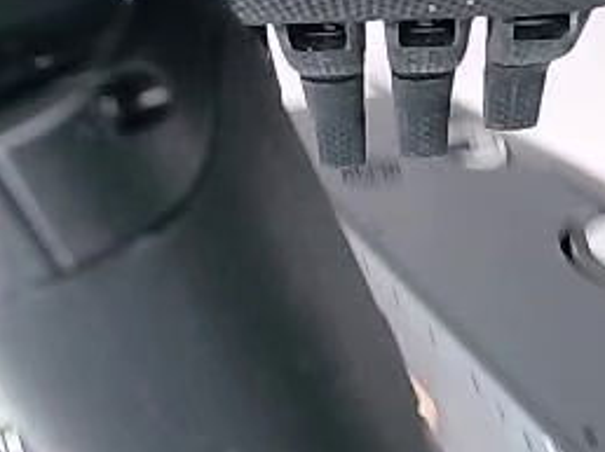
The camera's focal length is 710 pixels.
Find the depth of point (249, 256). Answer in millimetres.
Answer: About 67 mm
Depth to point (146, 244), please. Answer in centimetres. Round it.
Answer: About 6 cm
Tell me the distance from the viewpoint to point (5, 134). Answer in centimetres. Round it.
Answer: About 5 cm
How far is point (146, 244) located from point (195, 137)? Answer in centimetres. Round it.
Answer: About 1 cm
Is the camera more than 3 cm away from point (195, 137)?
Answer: Yes
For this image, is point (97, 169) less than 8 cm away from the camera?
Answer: Yes
